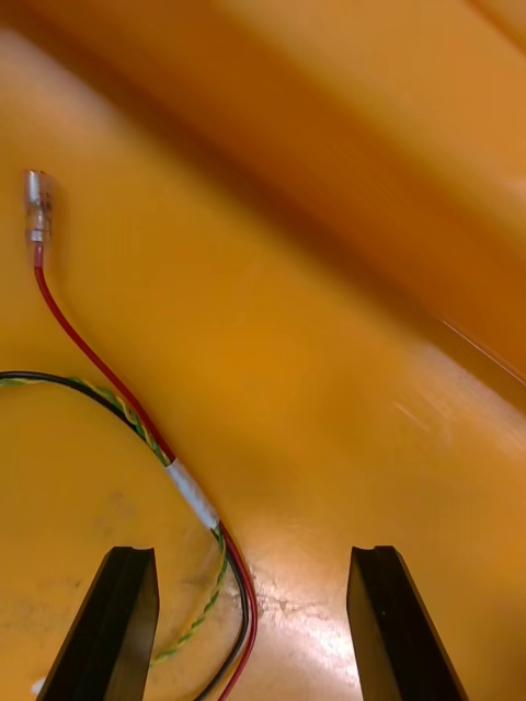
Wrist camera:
Q: From where the camera is, is the spot at pixel column 78, row 519 the more distant one compared to the spot at pixel column 96, row 167?
A: yes
Q: So how far away from us is the spot at pixel column 191, row 209 in this picture (inches)? Just the number.
A: 4.4
Q: What is the depth value of the spot at pixel column 397, row 306 (inches)? Just the number.
A: 4.6
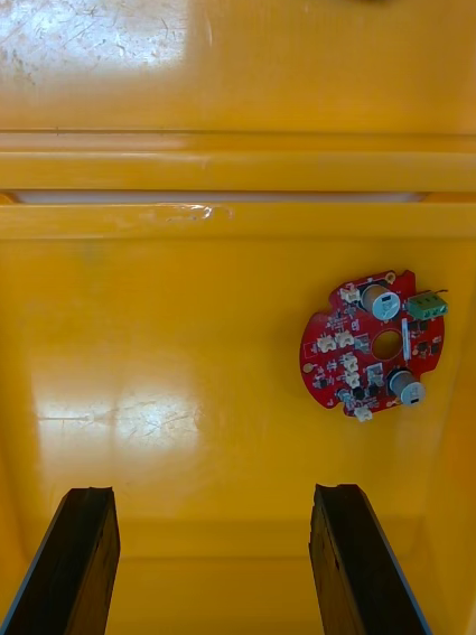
Q: From where the camera is, is the spot at pixel column 73, row 296 the more distant one compared to the spot at pixel column 322, row 423?
A: no
Q: So how far away from us is the spot at pixel column 459, row 633 in this picture (inches)? Just the number.
A: 11.8
Q: What is the depth value of the spot at pixel column 306, row 346 (inches)? Just the number.
A: 10.1
